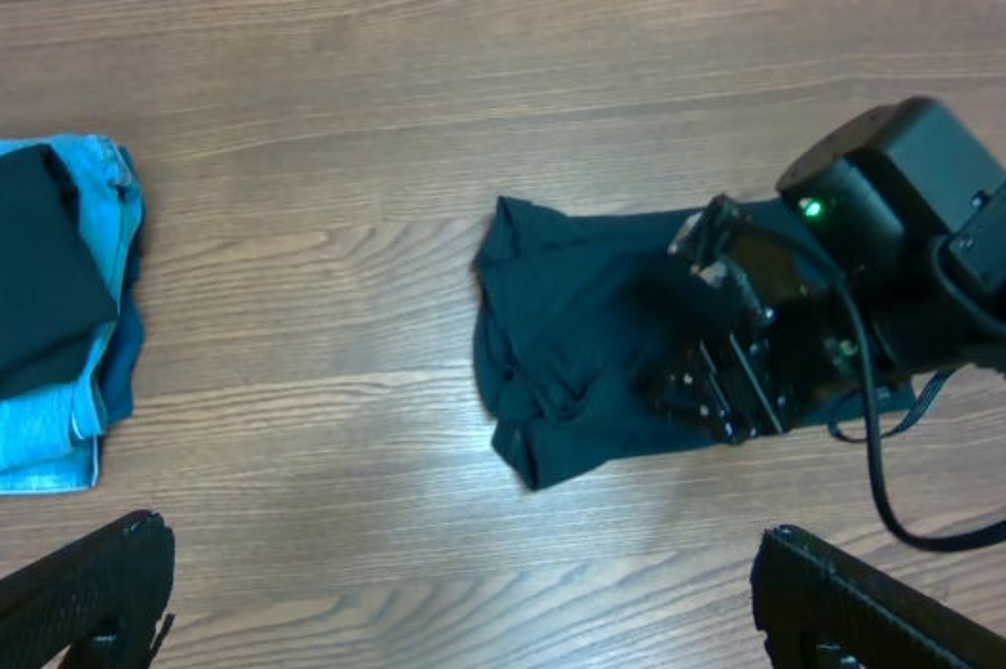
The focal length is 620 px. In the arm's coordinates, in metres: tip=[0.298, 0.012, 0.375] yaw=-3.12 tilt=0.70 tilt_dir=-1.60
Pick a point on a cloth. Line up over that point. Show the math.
Cloth: pixel (6, 447)
Where the gripper would land: (442, 496)
Gap right in the image ≈ -0.289 m
Gap up in the image ≈ 0.029 m
Image right, in the arm's axes = (cos(yaw), sin(yaw)) = (cos(-3.12), sin(-3.12)) = (-1.000, -0.022)
Image up, in the arm's axes = (-sin(yaw), cos(yaw)) = (0.022, -1.000)
Move = gap right · image right + gap up · image up = -0.289 · (-1.000, -0.022) + 0.029 · (0.022, -1.000) = (0.290, -0.023) m
Target = tip + move = (0.298, 0.012) + (0.290, -0.023) = (0.588, -0.011) m
Length of the move = √(0.290² + (-0.023)²) = 0.291 m
Lined up before moving (within 0.02 m)? 0.291 ≥ 0.02, so no
